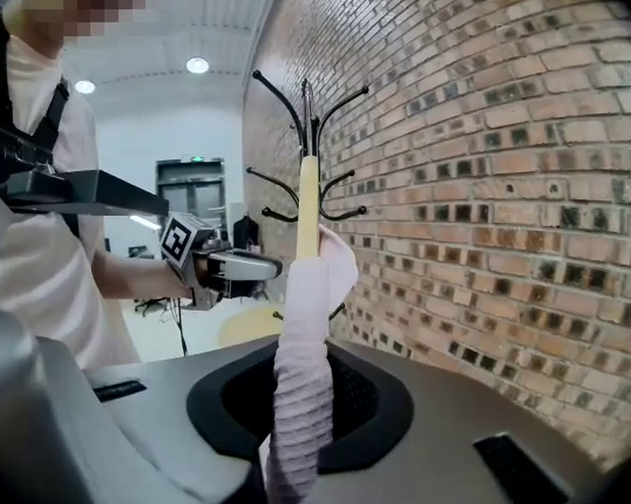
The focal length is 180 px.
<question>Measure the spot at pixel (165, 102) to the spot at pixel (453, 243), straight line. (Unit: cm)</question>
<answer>563.6 centimetres</answer>
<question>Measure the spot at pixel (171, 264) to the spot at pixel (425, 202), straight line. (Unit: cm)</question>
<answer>69.0 centimetres</answer>
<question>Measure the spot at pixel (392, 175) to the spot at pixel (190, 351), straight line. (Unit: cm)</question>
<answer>249.1 centimetres</answer>
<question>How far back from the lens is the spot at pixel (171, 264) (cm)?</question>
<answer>24.5 centimetres</answer>
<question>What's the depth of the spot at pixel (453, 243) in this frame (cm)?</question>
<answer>46.6 centimetres</answer>
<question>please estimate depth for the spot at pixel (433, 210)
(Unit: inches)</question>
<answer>19.9 inches</answer>
